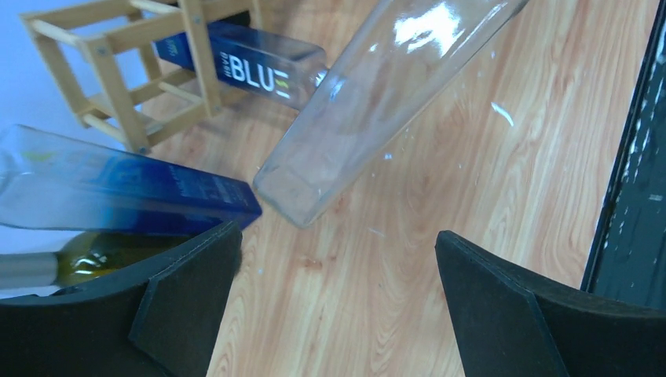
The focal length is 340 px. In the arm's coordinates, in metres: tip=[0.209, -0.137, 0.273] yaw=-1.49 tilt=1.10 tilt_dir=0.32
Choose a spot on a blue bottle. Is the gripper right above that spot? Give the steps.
Blue bottle: pixel (271, 64)
Spot straight below the gripper: (437, 246)
Error right in the picture: about -0.155 m
Error up in the picture: about 0.194 m
Picture right, in the arm's axes = (cos(yaw), sin(yaw)) = (cos(-1.49), sin(-1.49)) = (0.081, -0.997)
Picture up, in the arm's axes = (-sin(yaw), cos(yaw)) = (0.997, 0.081)
Move = error right * picture right + error up * picture up = -0.155 * (0.081, -0.997) + 0.194 * (0.997, 0.081) = (0.181, 0.170) m
Goal = tip + move = (0.209, -0.137) + (0.181, 0.170) = (0.390, 0.033) m
Length of the move = sqrt(0.181^2 + 0.170^2) = 0.248 m
Lined up (within 0.02 m)? 0.248 >= 0.02, so no
